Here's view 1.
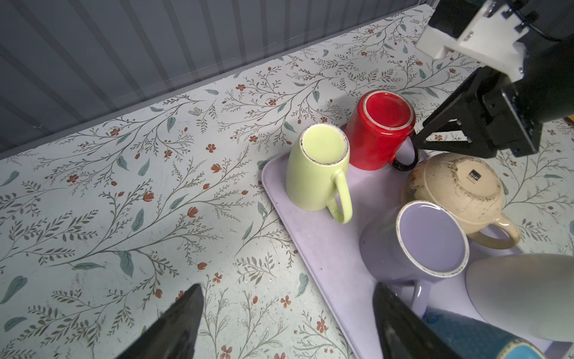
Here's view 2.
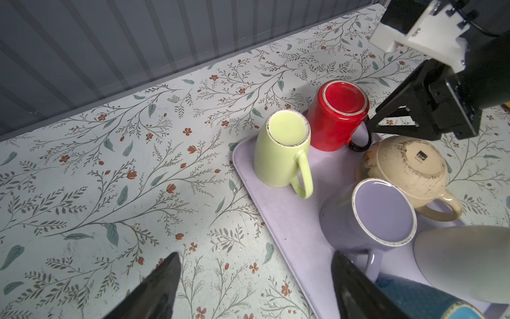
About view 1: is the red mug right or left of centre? right
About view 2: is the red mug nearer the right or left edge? right
